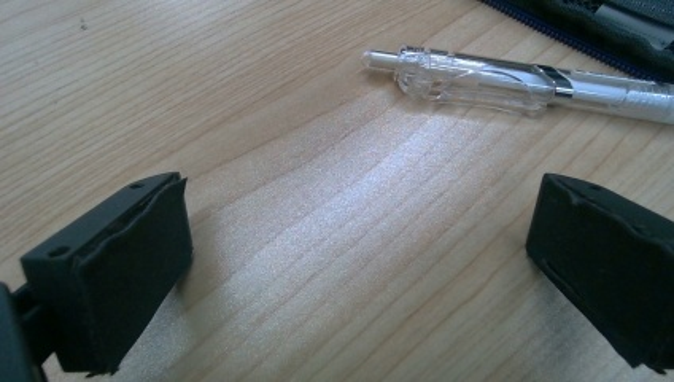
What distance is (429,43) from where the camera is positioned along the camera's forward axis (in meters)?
0.127

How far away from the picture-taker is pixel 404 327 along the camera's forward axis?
0.294ft

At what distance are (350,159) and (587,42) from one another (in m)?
0.101

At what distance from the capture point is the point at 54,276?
52 millimetres

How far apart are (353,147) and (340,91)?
0.87 inches

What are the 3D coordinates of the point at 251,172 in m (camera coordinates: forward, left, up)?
(0.106, 0.026, 0.006)

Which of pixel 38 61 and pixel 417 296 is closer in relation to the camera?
pixel 417 296

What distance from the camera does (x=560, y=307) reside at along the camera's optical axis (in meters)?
0.092

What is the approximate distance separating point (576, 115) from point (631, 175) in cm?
2.5

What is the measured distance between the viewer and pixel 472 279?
0.095m

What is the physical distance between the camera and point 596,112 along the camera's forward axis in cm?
11.6

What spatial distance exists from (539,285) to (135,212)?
0.332 feet

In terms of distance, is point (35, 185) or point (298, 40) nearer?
point (35, 185)

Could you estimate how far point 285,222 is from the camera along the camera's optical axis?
10.0 cm

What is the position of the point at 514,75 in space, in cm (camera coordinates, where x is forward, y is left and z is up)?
(11.0, -5.7, 3.7)

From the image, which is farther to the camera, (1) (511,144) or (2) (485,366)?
(1) (511,144)

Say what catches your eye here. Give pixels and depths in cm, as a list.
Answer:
- pen [515, 78]: 11.0 cm

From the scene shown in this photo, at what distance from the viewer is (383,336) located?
0.089 metres
